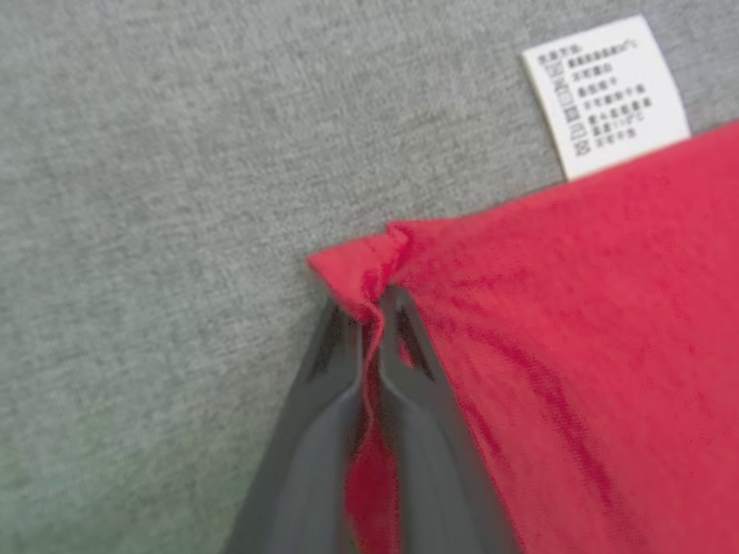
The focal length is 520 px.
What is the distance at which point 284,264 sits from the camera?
8.2cm

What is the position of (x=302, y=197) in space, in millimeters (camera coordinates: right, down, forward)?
(-11, -13, 83)

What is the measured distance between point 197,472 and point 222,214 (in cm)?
3.9

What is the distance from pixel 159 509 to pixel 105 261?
0.125ft

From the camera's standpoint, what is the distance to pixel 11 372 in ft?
0.255

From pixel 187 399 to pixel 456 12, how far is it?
78mm

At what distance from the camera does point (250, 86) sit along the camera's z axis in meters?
0.085

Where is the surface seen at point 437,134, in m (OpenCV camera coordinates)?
(0.012, -0.024, 0.089)

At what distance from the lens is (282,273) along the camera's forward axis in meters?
0.082

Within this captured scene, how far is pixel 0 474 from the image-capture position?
0.250ft

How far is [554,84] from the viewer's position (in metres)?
0.093

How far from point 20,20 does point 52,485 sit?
7.4 centimetres

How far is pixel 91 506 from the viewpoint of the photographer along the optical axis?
77mm

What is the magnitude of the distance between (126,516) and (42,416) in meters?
0.019

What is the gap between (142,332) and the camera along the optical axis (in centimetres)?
7.9

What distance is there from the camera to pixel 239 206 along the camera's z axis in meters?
0.082

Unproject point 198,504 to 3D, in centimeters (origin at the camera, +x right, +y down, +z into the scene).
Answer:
(-2.5, 3.4, 7.8)
